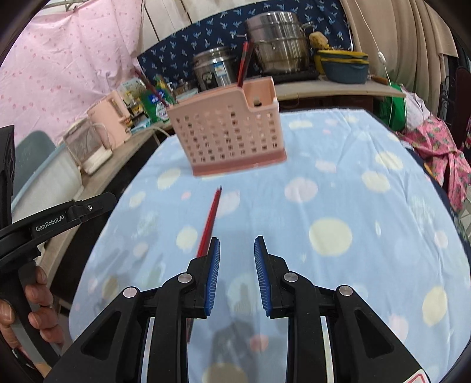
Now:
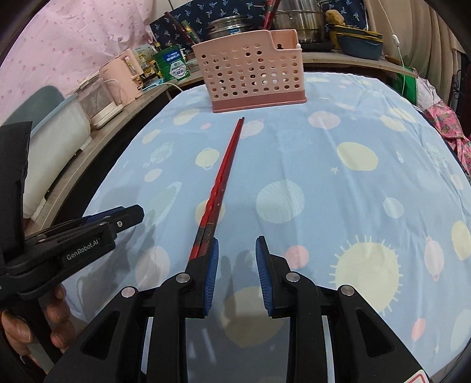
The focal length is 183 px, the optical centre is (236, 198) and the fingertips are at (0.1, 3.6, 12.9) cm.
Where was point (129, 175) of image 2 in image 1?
[120, 243]
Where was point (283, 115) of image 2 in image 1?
[260, 185]
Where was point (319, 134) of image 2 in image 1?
[293, 212]
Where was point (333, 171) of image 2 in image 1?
[301, 259]
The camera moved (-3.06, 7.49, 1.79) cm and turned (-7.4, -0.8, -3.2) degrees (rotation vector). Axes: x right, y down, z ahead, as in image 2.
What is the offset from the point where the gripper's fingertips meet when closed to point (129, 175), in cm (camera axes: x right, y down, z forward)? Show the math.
Match in image 1: (120, 243)
Lens distortion: too large to triangulate
Estimated depth ≈ 27.3 cm
Right of the camera ≈ -18.3 cm
Down from the camera ≈ -3.9 cm
Offset = (right, down, depth) − fingertips = (-18.3, -3.9, 27.3) − (0.1, 3.6, 12.9) = (-18.4, -7.5, 14.4) cm
Between the fingers? no
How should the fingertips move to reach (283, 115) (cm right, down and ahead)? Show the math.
Match in image 1: (260, 185)
Lens distortion: too large to triangulate
Estimated depth ≈ 26.0 cm
Right of the camera ≈ 7.3 cm
Down from the camera ≈ -13.0 cm
Offset = (right, down, depth) − fingertips = (7.3, -13.0, 26.0) − (0.1, 3.6, 12.9) = (7.2, -16.6, 13.1) cm
Between the fingers? no
